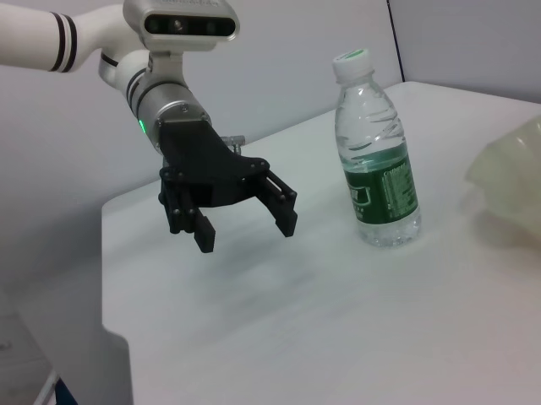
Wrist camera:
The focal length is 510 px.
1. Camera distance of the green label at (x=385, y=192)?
Approx. 45.3 centimeters.
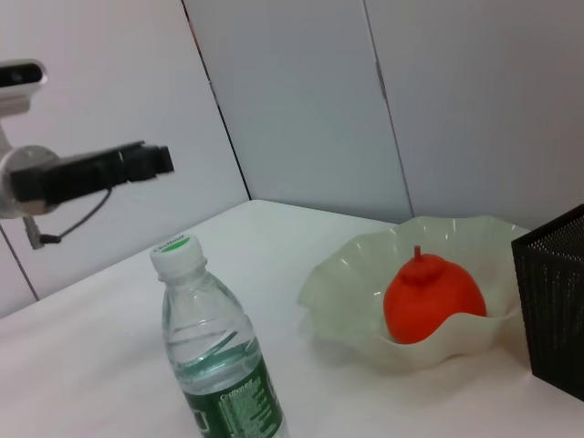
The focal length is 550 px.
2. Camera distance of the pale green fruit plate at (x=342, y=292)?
Approx. 54.7 centimeters.
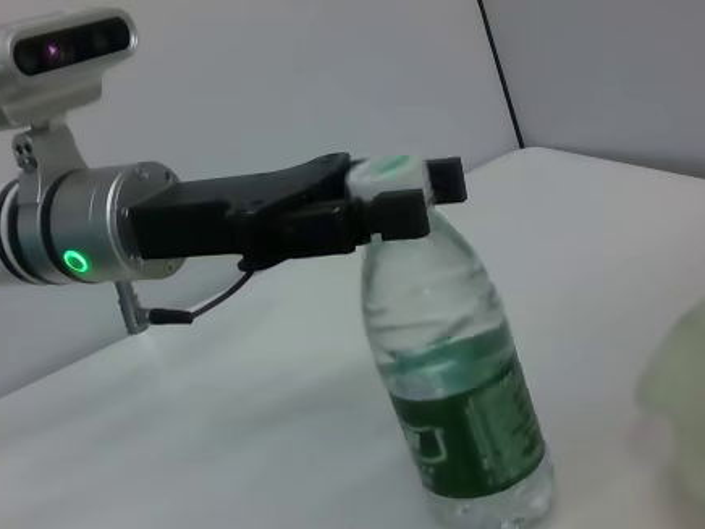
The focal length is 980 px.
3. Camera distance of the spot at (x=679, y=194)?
Approx. 72.8 centimeters.
